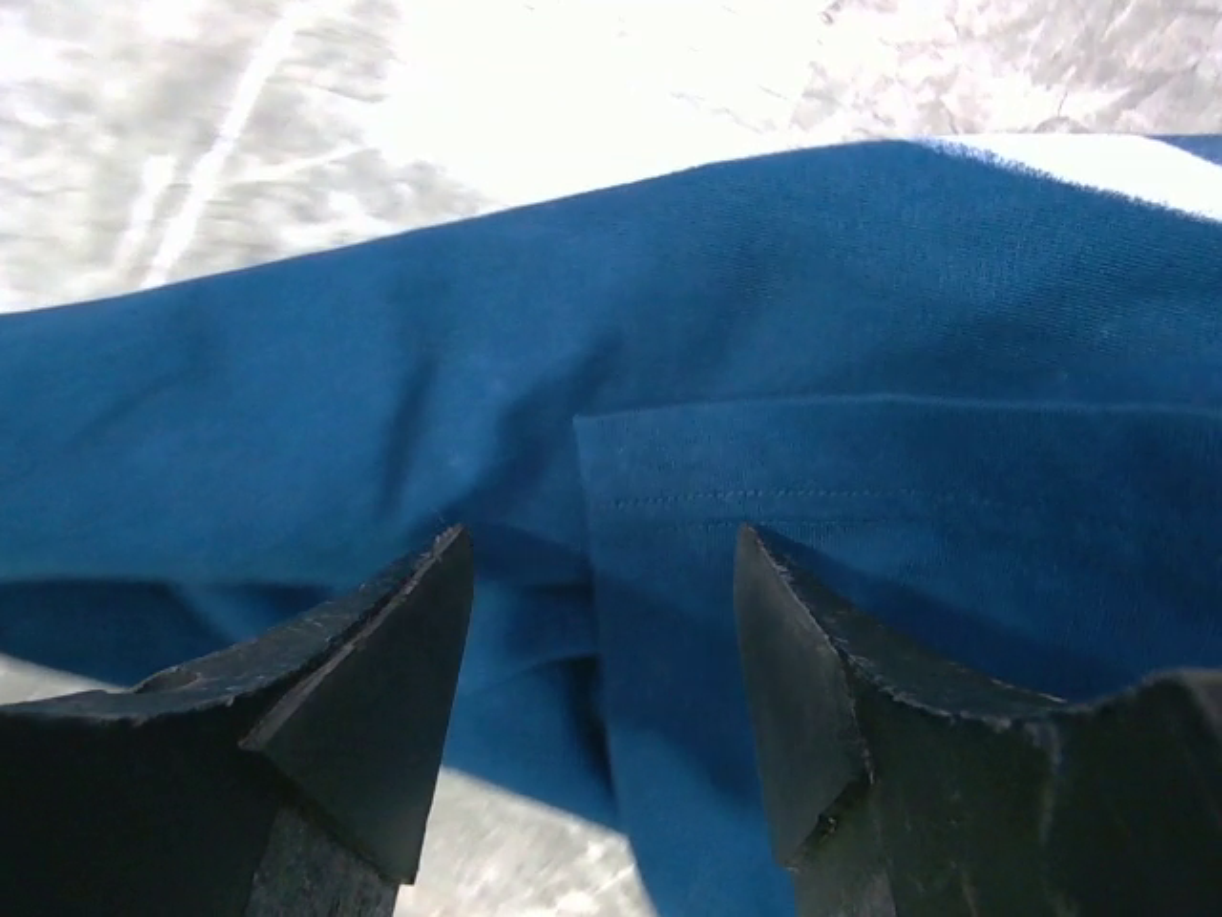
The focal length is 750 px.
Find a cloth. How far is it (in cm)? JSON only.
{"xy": [930, 362], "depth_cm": 13.7}
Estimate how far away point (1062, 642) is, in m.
0.13
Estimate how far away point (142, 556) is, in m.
0.15
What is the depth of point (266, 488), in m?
0.15
